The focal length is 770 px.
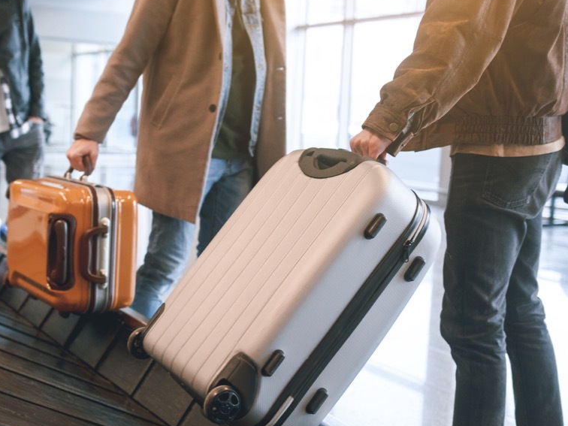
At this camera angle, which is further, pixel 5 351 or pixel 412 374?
pixel 412 374

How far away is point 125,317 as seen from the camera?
7.18ft

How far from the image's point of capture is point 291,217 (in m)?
1.50

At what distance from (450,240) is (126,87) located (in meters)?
1.25

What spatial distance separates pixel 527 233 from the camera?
195 centimetres

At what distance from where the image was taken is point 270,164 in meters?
2.62

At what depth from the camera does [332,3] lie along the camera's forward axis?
14.4 metres

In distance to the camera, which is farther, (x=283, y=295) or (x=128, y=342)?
(x=128, y=342)

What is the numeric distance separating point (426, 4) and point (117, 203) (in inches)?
42.0

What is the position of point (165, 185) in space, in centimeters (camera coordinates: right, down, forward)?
(-39, -9, 251)

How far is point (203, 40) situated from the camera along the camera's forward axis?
247cm

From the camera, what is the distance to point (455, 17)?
160 cm

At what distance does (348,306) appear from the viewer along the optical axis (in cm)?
139

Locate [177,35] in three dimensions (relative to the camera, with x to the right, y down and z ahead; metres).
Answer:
(-0.35, -0.58, 2.50)

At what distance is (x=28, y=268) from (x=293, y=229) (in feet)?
4.27

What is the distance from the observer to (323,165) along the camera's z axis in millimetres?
1569

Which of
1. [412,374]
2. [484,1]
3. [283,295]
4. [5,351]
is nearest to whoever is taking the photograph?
[283,295]

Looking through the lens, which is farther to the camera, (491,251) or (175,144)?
(175,144)

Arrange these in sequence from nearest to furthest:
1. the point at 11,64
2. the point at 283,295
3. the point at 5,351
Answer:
1. the point at 283,295
2. the point at 5,351
3. the point at 11,64

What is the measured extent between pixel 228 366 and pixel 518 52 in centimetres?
97

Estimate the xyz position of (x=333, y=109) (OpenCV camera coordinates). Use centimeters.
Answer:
(92, -191, 1433)

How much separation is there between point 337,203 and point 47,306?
1505 millimetres

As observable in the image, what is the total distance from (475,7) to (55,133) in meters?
19.8
